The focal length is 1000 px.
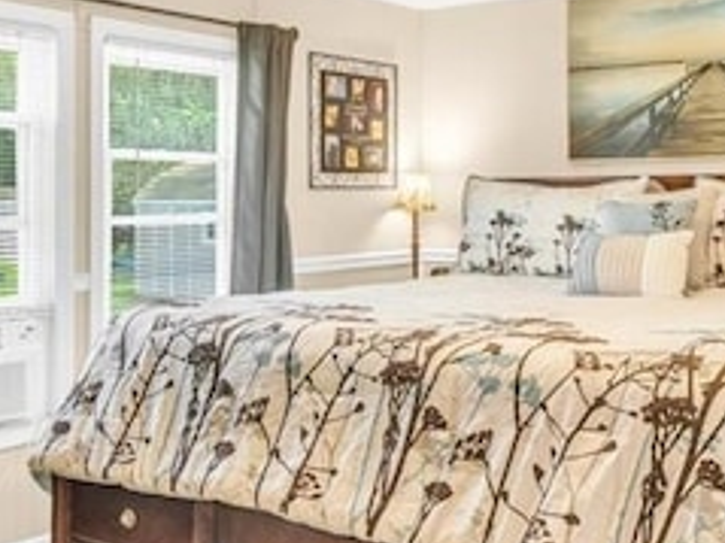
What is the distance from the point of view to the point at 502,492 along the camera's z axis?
2.09 m

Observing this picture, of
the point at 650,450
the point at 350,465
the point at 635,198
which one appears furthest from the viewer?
the point at 635,198

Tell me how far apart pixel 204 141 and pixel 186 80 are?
273mm

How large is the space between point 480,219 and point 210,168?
47.6 inches

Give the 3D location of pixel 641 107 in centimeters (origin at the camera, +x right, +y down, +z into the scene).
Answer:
(133, -78, 461)

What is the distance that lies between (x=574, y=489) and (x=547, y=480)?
0.23ft

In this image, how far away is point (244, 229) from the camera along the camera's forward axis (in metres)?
4.45

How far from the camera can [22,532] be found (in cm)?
394

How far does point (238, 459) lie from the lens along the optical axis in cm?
258

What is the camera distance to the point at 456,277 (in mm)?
4258

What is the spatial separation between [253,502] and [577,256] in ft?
5.43

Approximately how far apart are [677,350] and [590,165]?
2.85 m

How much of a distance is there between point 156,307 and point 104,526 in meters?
0.63

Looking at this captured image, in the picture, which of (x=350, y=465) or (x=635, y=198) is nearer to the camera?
(x=350, y=465)

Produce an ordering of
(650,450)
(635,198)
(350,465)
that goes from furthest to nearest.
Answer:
(635,198) → (350,465) → (650,450)

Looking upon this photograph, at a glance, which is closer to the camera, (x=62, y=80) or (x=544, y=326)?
(x=544, y=326)

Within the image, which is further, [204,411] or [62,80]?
[62,80]

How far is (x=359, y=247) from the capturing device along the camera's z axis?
16.9ft

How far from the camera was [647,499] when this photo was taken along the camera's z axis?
1.88 meters

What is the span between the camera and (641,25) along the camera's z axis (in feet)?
15.0

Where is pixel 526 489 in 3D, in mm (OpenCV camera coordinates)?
(343, 446, 2058)

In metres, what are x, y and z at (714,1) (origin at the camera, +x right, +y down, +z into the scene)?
(1.59, -1.22, 4.31)

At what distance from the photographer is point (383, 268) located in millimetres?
5249
